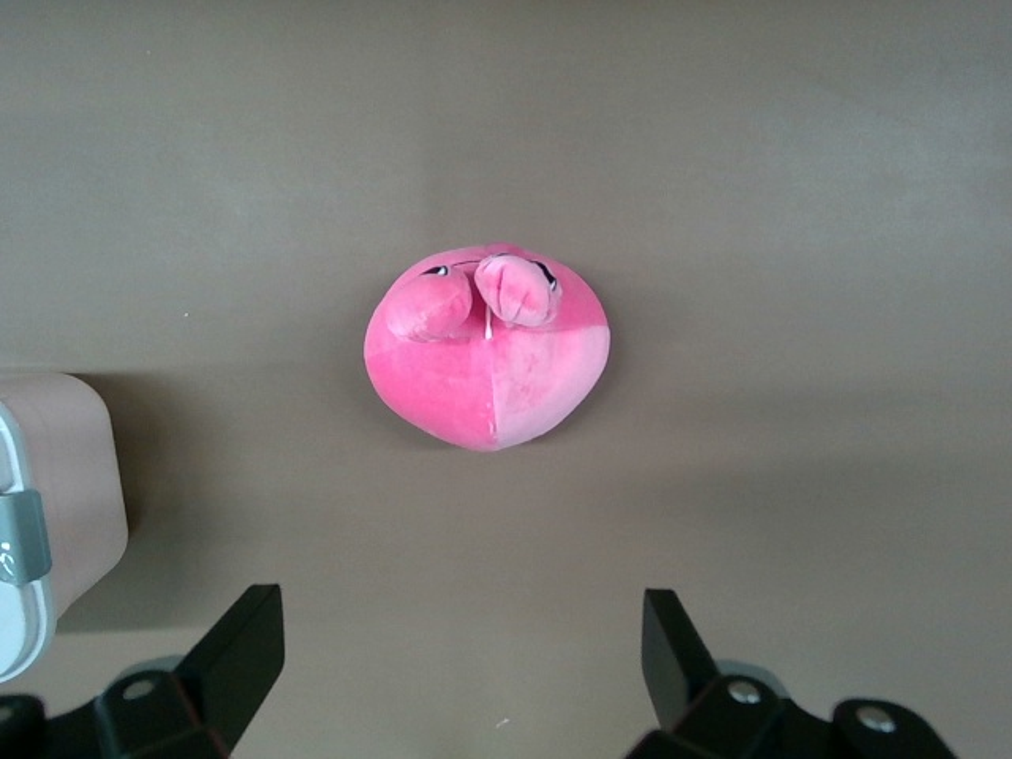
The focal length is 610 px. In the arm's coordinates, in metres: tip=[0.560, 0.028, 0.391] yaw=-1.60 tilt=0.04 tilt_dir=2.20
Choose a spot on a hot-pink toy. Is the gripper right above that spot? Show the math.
Hot-pink toy: pixel (486, 339)
Spot straight below the gripper: (503, 414)
Gap right in the picture ≈ -0.010 m
Gap up in the picture ≈ 0.054 m
Picture right, in the arm's axes = (cos(yaw), sin(yaw)) = (cos(-1.60), sin(-1.60)) = (-0.029, -1.000)
Picture up, in the arm's axes = (-sin(yaw), cos(yaw)) = (1.000, -0.029)
Move = gap right * picture right + gap up * picture up = -0.010 * (-0.029, -1.000) + 0.054 * (1.000, -0.029) = (0.054, 0.008) m
Target = tip + move = (0.560, 0.028) + (0.054, 0.008) = (0.614, 0.036) m
Distance to move = sqrt(0.054^2 + 0.008^2) = 0.055 m
Lined up (within 0.02 m)? 0.055 >= 0.02, so no
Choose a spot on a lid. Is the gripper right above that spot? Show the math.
Lid: pixel (26, 596)
Spot straight below the gripper: (503, 414)
Gap right in the picture ≈ -0.338 m
Gap up in the picture ≈ -0.126 m
Picture right, in the arm's axes = (cos(yaw), sin(yaw)) = (cos(-1.60), sin(-1.60)) = (-0.029, -1.000)
Picture up, in the arm's axes = (-sin(yaw), cos(yaw)) = (1.000, -0.029)
Move = gap right * picture right + gap up * picture up = -0.338 * (-0.029, -1.000) + (-0.126) * (1.000, -0.029) = (-0.116, 0.342) m
Target = tip + move = (0.560, 0.028) + (-0.116, 0.342) = (0.444, 0.370) m
Distance to move = sqrt((-0.116)^2 + 0.342^2) = 0.361 m
Lined up (within 0.02 m)? 0.361 >= 0.02, so no
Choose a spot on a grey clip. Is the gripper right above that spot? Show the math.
Grey clip: pixel (26, 560)
Spot straight below the gripper: (503, 414)
Gap right in the picture ≈ -0.329 m
Gap up in the picture ≈ -0.096 m
Picture right, in the arm's axes = (cos(yaw), sin(yaw)) = (cos(-1.60), sin(-1.60)) = (-0.029, -1.000)
Picture up, in the arm's axes = (-sin(yaw), cos(yaw)) = (1.000, -0.029)
Move = gap right * picture right + gap up * picture up = -0.329 * (-0.029, -1.000) + (-0.096) * (1.000, -0.029) = (-0.086, 0.332) m
Target = tip + move = (0.560, 0.028) + (-0.086, 0.332) = (0.474, 0.360) m
Distance to move = sqrt((-0.086)^2 + 0.332^2) = 0.343 m
Lined up (within 0.02 m)? 0.343 >= 0.02, so no
